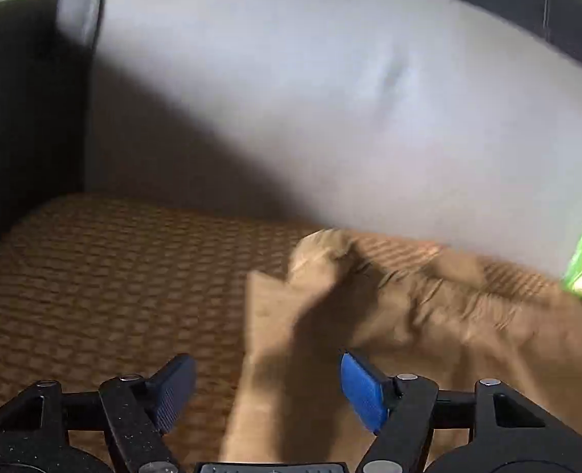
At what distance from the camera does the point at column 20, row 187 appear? 358 millimeters
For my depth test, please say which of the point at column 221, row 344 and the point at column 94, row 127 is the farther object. The point at column 94, row 127
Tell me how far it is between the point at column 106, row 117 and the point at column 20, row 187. 137 millimeters
